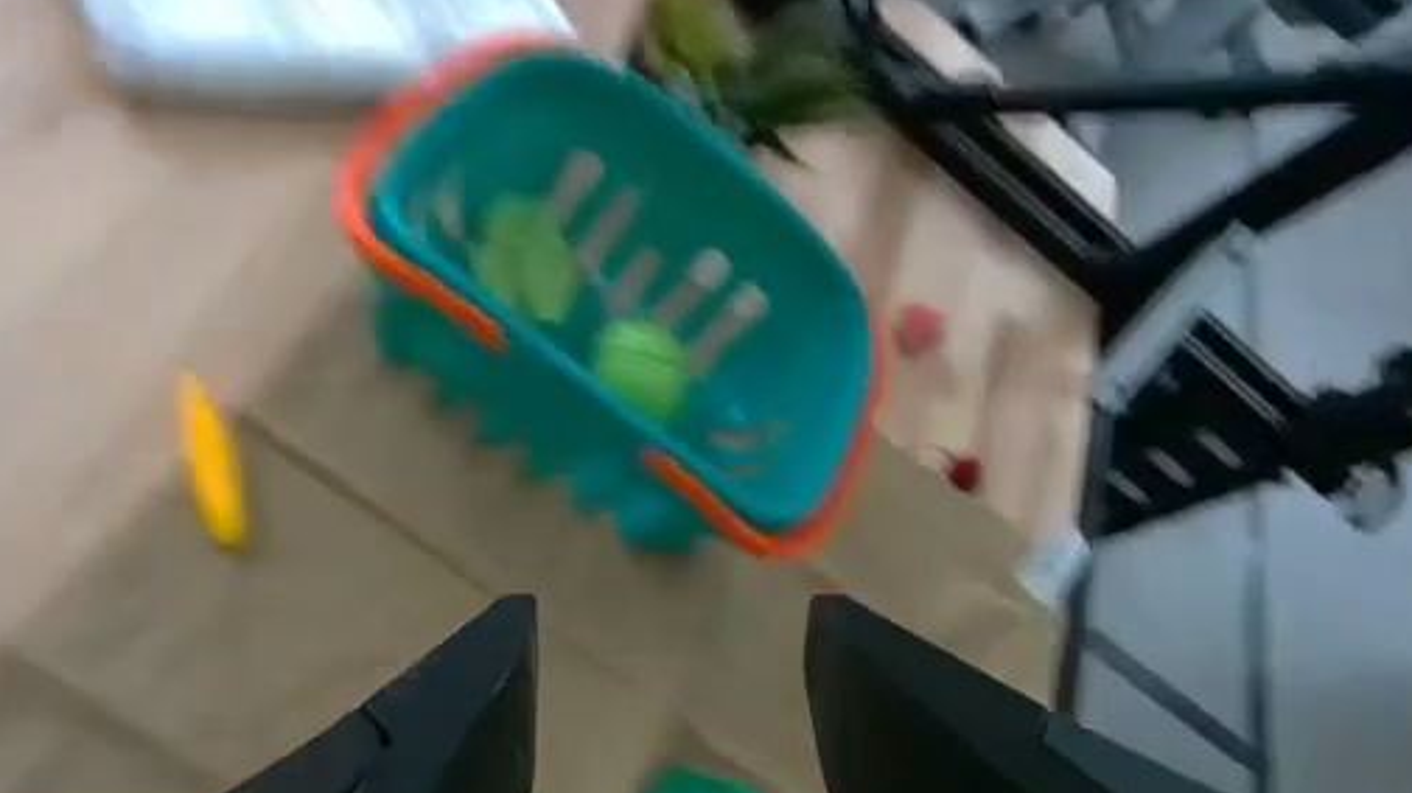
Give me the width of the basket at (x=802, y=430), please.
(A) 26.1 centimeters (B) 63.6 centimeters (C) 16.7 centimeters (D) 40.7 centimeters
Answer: (C) 16.7 centimeters
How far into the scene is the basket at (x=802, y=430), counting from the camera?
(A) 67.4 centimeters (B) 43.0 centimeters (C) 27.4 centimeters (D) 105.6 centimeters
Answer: (B) 43.0 centimeters
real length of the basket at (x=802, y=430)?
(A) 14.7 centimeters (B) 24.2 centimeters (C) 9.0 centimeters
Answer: (B) 24.2 centimeters
